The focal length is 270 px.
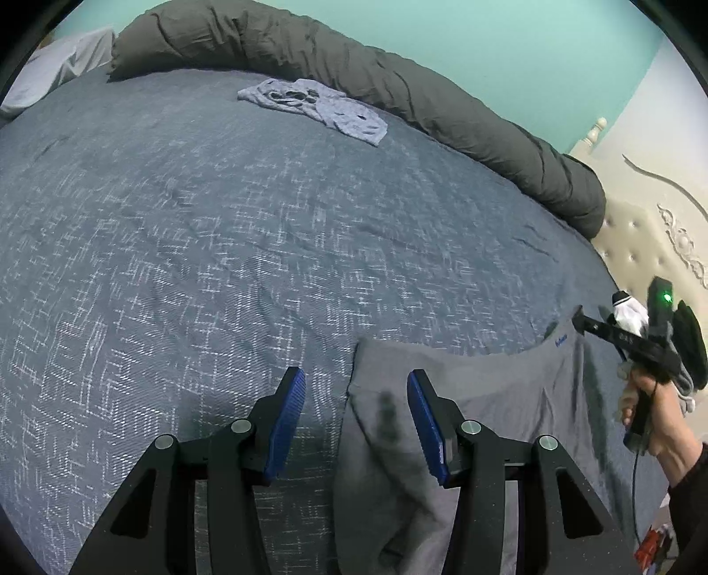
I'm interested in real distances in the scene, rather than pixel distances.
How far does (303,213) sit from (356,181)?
0.11 m

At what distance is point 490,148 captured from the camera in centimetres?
64.0

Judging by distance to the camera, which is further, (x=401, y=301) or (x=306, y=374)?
(x=401, y=301)

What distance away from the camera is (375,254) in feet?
0.76

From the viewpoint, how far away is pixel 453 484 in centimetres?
6.0

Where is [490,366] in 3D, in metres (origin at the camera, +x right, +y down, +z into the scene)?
(0.109, 0.053, 0.196)

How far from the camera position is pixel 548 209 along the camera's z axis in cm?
77.9

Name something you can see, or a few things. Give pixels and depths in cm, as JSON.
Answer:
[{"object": "pale patterned garment", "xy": [317, 109], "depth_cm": 38.3}, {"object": "rolled dark duvet", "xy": [398, 84], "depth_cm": 52.2}, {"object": "bed", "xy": [221, 248], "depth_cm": 16.8}]

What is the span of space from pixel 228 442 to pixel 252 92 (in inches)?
20.86

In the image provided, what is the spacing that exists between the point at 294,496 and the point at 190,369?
8.3 cm

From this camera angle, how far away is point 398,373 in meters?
0.16

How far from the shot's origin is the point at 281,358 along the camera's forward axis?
0.15 meters

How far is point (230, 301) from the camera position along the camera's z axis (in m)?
0.15

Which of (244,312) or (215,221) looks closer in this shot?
(244,312)

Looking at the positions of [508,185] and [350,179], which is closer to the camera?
[350,179]

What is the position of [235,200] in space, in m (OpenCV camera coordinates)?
(-0.100, -0.084, 0.201)

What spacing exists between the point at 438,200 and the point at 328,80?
0.42m

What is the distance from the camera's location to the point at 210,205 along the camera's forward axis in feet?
0.61
